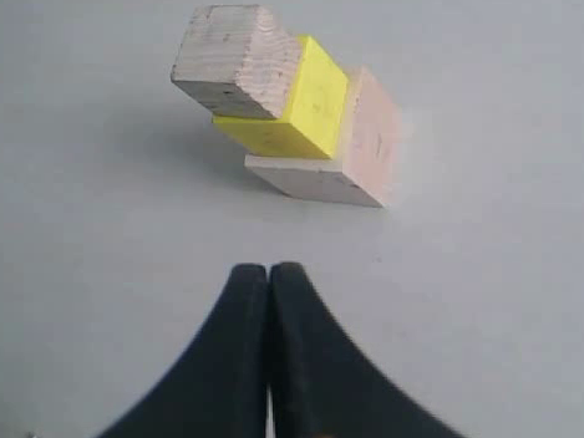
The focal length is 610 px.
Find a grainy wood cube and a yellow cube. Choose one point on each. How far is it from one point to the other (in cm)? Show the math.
Grainy wood cube: pixel (235, 64), depth ≈ 32.7 cm
Yellow cube: pixel (305, 132), depth ≈ 37.1 cm
Gap across the image ≈ 5.4 cm
Depth gap = 37.1 - 32.7 = 4.4 cm
Straight-line distance = sqrt(gap across the image^2 + depth gap^2) = sqrt(5.4^2 + 4.4^2) = 7.0 cm
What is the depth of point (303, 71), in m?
0.366
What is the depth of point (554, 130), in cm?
41.8
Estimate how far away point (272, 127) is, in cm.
37.1
